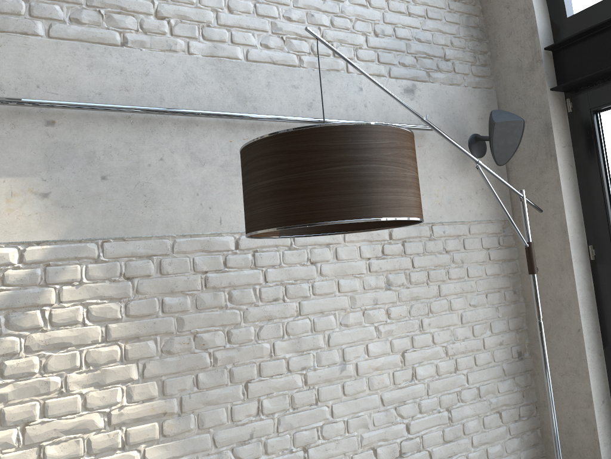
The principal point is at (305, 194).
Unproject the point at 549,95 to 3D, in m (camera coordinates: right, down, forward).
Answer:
(1.34, -0.54, 2.89)

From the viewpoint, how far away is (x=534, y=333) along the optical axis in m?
2.97

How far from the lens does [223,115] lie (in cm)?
227

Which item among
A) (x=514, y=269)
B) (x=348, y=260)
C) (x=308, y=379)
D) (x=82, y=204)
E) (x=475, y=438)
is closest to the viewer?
(x=82, y=204)

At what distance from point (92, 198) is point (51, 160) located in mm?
202

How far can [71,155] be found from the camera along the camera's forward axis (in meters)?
2.01

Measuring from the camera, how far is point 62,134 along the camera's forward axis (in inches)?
79.0

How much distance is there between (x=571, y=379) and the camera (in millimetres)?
2774

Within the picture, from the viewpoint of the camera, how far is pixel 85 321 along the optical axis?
194cm

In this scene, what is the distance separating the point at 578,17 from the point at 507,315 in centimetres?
166

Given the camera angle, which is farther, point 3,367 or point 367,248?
point 367,248

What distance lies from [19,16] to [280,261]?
4.66ft

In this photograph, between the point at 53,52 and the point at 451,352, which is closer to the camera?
the point at 53,52

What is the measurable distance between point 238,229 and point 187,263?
0.87 feet

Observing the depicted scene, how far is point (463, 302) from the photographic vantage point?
2.81 meters

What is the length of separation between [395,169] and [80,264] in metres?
1.25

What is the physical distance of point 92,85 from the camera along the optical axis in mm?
2084

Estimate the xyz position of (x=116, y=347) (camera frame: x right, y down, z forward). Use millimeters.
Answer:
(-711, 571, 1980)

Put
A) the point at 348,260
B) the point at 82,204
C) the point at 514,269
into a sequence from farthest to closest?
1. the point at 514,269
2. the point at 348,260
3. the point at 82,204

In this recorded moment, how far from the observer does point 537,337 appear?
295 cm

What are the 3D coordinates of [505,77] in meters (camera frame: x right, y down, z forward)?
(1.19, -0.69, 3.13)

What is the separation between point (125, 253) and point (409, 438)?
1.59 metres

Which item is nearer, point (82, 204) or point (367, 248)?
point (82, 204)
